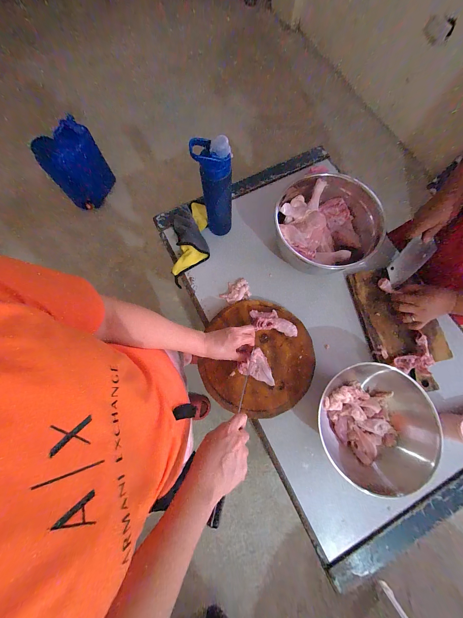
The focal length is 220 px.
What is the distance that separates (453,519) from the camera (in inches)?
40.77

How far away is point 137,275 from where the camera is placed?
138.2 centimetres

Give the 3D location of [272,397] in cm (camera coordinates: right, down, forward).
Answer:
(9.8, 21.0, 51.7)

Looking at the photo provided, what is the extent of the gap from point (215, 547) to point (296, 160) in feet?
5.29

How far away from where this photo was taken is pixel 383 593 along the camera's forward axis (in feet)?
2.98

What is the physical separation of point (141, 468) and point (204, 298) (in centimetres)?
42.3

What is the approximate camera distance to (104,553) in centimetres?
16.9

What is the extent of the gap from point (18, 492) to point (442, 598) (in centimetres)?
173.2

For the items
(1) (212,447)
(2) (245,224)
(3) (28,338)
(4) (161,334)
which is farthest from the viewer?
(2) (245,224)

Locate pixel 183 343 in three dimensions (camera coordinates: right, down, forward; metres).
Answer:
(-0.099, 0.072, 0.450)

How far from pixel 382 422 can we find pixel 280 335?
0.28 m

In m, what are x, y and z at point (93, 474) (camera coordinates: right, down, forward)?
(-0.115, 0.138, 0.182)

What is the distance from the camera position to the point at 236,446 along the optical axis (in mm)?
355

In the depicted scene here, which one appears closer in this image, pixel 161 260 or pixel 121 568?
pixel 121 568

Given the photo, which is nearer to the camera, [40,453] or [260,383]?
[40,453]

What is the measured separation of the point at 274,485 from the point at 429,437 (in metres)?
0.95

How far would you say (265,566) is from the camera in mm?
985

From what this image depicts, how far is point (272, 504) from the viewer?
1054mm

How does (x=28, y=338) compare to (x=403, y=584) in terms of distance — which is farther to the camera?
(x=403, y=584)

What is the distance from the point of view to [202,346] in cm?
46.4

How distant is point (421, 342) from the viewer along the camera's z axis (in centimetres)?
53.1

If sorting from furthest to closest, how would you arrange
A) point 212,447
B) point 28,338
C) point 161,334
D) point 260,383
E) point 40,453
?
point 260,383, point 161,334, point 212,447, point 28,338, point 40,453

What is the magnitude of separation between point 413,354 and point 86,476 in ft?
2.16
